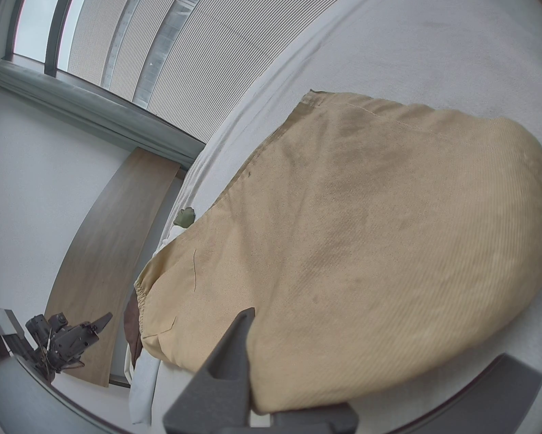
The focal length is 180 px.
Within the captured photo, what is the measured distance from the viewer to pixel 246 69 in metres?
0.854

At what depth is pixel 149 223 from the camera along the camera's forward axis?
931 mm

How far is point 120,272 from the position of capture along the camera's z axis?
707mm

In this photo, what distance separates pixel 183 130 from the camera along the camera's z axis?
114.0 centimetres

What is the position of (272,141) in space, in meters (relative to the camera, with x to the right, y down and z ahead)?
(0.002, -0.107, 0.238)

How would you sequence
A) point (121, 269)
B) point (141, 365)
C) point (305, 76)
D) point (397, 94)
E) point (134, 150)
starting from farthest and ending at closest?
point (134, 150) → point (121, 269) → point (141, 365) → point (305, 76) → point (397, 94)

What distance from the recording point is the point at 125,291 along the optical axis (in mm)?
679

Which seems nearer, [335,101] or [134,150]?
[335,101]

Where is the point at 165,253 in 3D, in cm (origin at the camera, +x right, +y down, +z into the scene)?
(-22.0, 7.6, 32.8)

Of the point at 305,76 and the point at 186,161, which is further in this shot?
the point at 186,161

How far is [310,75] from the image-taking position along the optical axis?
23.4 cm

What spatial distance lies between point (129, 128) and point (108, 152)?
0.928 feet

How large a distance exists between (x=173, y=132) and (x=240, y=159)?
1.096 meters

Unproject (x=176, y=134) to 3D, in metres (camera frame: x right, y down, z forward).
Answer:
(-0.658, -0.592, 1.082)

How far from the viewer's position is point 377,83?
117 millimetres

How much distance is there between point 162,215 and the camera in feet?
3.439

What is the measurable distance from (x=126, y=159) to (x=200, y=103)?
2.181ft

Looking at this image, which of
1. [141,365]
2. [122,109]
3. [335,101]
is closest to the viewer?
[335,101]

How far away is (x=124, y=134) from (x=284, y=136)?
139.1cm

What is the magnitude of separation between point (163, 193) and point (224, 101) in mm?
737

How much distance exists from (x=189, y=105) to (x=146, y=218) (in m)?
0.804

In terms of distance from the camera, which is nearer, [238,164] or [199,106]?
[238,164]

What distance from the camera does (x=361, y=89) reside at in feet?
0.435
